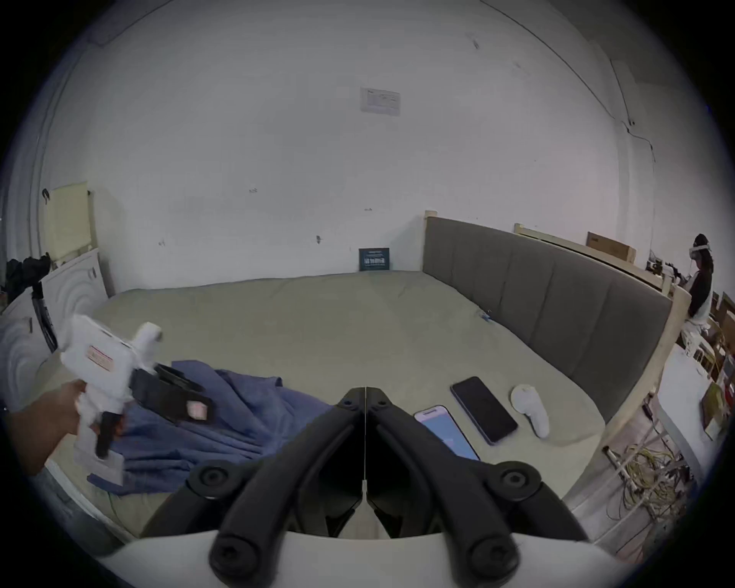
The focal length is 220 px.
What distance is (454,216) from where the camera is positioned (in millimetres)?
1244

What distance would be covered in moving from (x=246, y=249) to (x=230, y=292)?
272 millimetres

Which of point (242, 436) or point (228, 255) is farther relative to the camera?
point (228, 255)

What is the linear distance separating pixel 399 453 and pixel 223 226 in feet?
4.121

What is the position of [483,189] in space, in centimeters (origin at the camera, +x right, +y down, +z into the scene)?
(77.0, -69.9, 120.9)

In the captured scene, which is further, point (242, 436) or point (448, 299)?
point (448, 299)

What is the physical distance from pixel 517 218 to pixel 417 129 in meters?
1.007

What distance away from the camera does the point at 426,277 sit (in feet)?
3.456

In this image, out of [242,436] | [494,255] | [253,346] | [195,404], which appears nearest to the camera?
[195,404]

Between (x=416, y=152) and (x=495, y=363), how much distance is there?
1134 mm

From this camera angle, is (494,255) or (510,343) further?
(494,255)

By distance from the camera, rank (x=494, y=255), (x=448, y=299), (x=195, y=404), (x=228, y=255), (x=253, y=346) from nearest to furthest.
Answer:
(x=195, y=404)
(x=253, y=346)
(x=494, y=255)
(x=448, y=299)
(x=228, y=255)

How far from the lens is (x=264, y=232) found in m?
1.034

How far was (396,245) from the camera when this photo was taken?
1235 millimetres

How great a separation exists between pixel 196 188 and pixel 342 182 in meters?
0.807

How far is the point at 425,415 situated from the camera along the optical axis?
0.369 m

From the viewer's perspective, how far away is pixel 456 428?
0.334 metres

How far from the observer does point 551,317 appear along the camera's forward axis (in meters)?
0.429

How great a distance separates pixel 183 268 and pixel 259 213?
0.576 m

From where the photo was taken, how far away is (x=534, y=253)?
0.484 metres

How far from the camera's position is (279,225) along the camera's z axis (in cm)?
104.3

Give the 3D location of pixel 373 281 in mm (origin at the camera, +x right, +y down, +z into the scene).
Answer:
(28, -64, 1045)

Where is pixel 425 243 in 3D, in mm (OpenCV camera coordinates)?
(319, -283, 1158)
